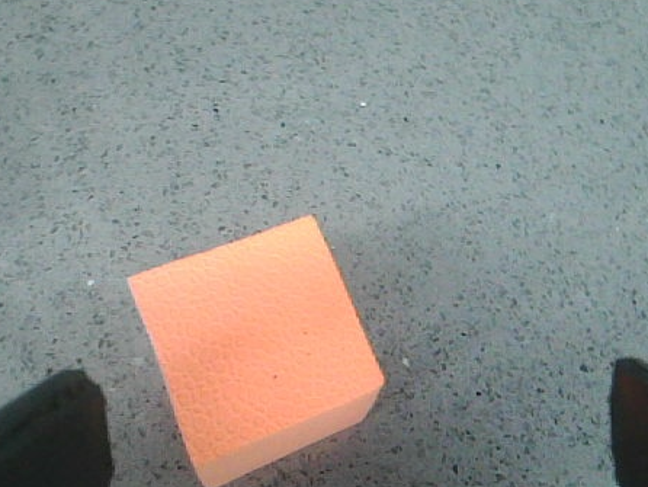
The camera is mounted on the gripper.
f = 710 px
Going by depth from the camera, is the surface at (377,468) the nearer one relative to the surface at (241,323)? no
Tell me the distance from the camera to the surface at (493,468). Answer in millimeters. approx. 259 millimeters
So how far away from us is the surface at (366,48) in this picture? Answer in millimeters. approx. 333 millimeters
